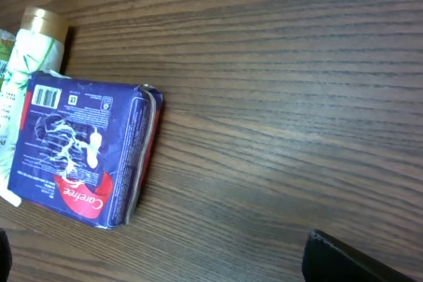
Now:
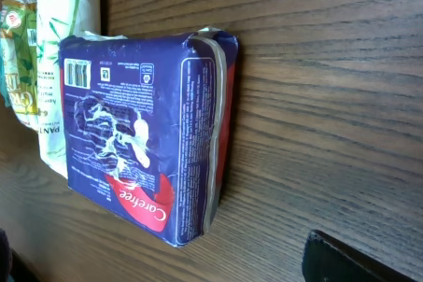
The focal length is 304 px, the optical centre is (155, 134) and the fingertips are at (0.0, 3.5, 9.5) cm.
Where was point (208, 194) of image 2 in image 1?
[133, 193]
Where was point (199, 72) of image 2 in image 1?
[141, 107]
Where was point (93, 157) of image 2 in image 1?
[46, 161]
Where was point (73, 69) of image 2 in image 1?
[43, 93]
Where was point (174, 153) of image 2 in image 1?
[117, 157]
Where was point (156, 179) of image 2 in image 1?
[99, 176]
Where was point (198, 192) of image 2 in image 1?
[127, 188]
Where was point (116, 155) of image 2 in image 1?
[68, 159]
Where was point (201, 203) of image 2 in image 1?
[128, 197]
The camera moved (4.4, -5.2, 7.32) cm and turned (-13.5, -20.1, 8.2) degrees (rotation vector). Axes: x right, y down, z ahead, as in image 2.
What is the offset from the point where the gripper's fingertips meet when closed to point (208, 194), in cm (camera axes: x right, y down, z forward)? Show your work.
Same point in image 1: (133, 193)
Lens distortion: small
Corrected for the turn = (133, 193) rotated by (13.5, 20.1, -8.2) degrees = (245, 116)
Shift in y = 116 - 194 = -78 px
Pixels from centre = 116 - 134 = -18 px
Depth = (focal length * move down - pixels from centre * move ahead) / shift = (304 * (-5.2) - (-18) * 7.32) / (-78) = (-1580.8 - (-131.76)) / (-78) = -1449.04 / (-78) = 18.6 cm
Right of the camera = (x - centre x) * depth / focal length = (208 - 155) * 18.6 / 304 = 3.2 cm
Down from the camera = (y - centre y) * depth / focal length = (194 - 134) * 18.6 / 304 = 3.7 cm
Offset = (right, down, depth) - fingertips = (3.2, 3.7, 18.6) - (0.0, 3.5, 9.5) = (3.2, 0.2, 9.1) cm
Would closing now pinch that exact spot? no
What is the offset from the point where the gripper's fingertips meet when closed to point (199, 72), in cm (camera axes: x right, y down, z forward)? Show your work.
Same point in image 1: (141, 107)
Lens distortion: small
Corrected for the turn = (141, 107) rotated by (13.5, 20.1, -8.2) degrees = (243, 23)
Shift in y = 23 - 72 = -49 px
Pixels from centre = 23 - 134 = -111 px
Depth = (focal length * move down - pixels from centre * move ahead) / shift = (304 * (-5.2) - (-111) * 7.32) / (-49) = (-1580.8 - (-812.52)) / (-49) = -768.28 / (-49) = 15.7 cm
Right of the camera = (x - centre x) * depth / focal length = (199 - 155) * 15.7 / 304 = 2.3 cm
Down from the camera = (y - centre y) * depth / focal length = (72 - 134) * 15.7 / 304 = -3.2 cm
Offset = (right, down, depth) - fingertips = (2.3, -3.2, 15.7) - (0.0, 3.5, 9.5) = (2.3, -6.7, 6.2) cm
Would closing now pinch that exact spot? no
